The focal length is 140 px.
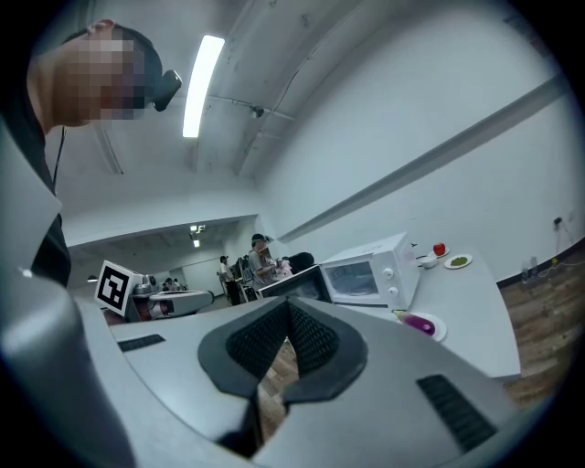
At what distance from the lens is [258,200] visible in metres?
3.180

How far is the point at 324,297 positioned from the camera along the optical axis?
73.0cm

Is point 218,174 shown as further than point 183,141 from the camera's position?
Yes

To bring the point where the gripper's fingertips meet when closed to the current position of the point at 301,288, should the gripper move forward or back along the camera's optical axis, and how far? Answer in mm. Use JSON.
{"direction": "forward", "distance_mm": 593}

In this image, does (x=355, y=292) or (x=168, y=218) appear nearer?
(x=355, y=292)

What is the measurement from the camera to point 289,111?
1.836 meters

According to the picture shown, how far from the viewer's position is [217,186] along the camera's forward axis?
2707 mm

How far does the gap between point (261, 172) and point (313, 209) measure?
5.550 feet

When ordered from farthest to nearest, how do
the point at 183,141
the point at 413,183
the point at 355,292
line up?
the point at 183,141
the point at 413,183
the point at 355,292

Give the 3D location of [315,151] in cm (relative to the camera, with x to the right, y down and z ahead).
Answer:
(37.1, -111.9, 179.5)

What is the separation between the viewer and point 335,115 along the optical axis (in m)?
1.423

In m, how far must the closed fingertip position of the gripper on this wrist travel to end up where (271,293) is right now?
0.583

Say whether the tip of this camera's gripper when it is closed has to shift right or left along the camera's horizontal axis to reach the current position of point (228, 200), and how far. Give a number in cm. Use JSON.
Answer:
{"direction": "left", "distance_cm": 129.4}

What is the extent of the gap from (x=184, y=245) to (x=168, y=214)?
10.694ft

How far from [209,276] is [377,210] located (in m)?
5.582

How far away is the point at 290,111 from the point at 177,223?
8.844ft

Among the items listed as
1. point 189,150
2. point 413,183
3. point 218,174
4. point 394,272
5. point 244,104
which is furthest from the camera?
point 218,174

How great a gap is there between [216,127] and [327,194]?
2.098 meters

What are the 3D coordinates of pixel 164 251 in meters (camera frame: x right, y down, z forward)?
(-4.627, 0.815, 4.016)

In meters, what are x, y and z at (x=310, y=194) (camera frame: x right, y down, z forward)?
(0.312, -0.542, 2.051)

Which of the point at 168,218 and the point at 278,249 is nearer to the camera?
the point at 168,218

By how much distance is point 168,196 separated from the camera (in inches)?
80.46

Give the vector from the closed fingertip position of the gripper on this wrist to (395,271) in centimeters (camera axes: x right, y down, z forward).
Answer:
(38.5, 9.5, 30.7)

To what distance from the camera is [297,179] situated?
2.192 meters

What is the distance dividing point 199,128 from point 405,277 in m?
2.371

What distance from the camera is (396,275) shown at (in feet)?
1.351

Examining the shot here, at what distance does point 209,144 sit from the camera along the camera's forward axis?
209.8 centimetres
